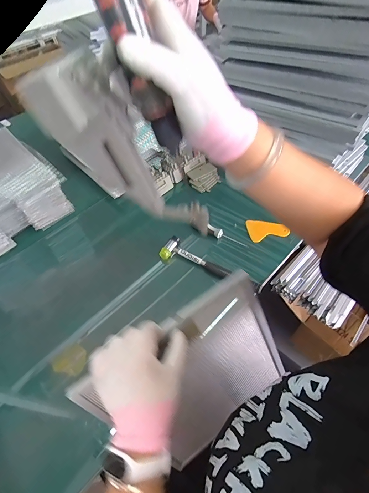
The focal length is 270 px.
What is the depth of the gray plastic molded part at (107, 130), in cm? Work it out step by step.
Endpoints: (101, 50), (206, 232)
Actual size ~ 23.8 cm
Size in the image = sqrt((206 - 101)**2 + (232 - 50)**2) = 210 px
Depth = focal length * actual size / size in the image = 270 * 23.8 / 210 = 30.6 cm
